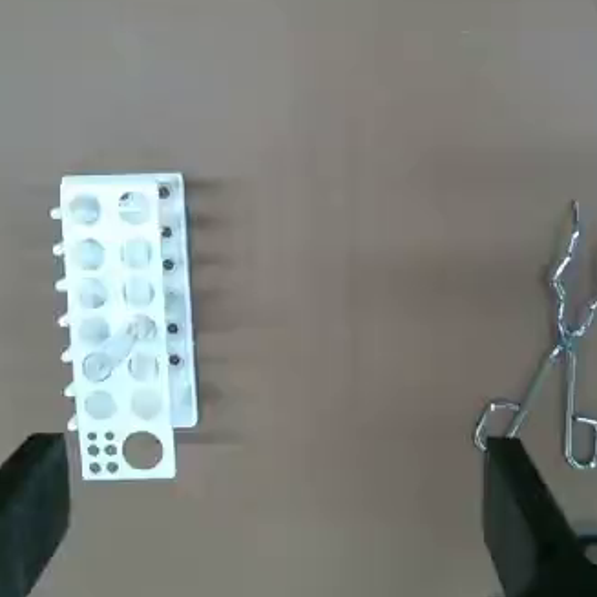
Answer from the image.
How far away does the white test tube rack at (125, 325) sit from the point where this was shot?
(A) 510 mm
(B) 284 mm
(A)
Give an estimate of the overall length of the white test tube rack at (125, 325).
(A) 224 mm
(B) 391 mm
(A)
